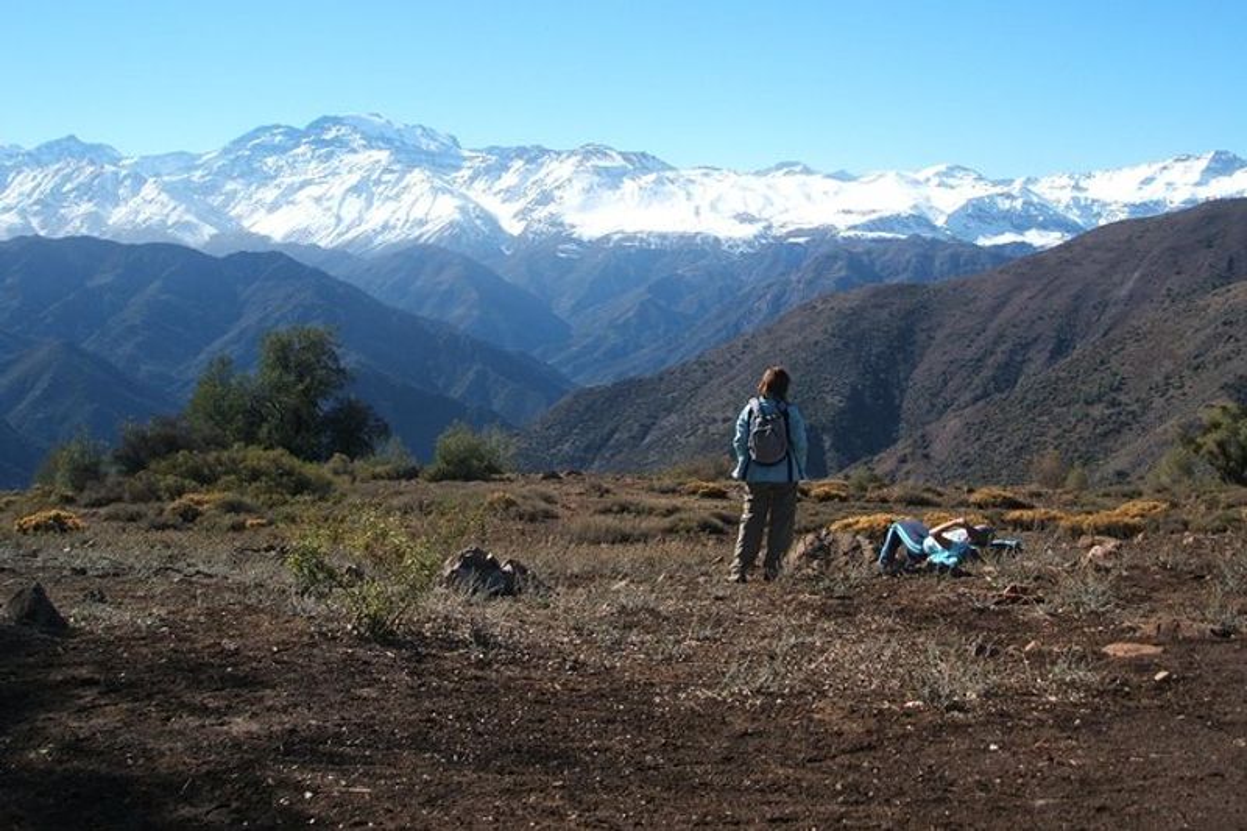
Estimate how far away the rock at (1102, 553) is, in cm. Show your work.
Edge pixels: (1083, 561), (1120, 542)
Actual span ≈ 41.0 cm
Span in pixels = sqrt((1120 - 1083)^2 + (561 - 542)^2) = 42 px
Focal length ≈ 1150 px
Depth = focal length * actual span / span in pixels = 1150 * 41.0 / 42 = 1122.6 cm
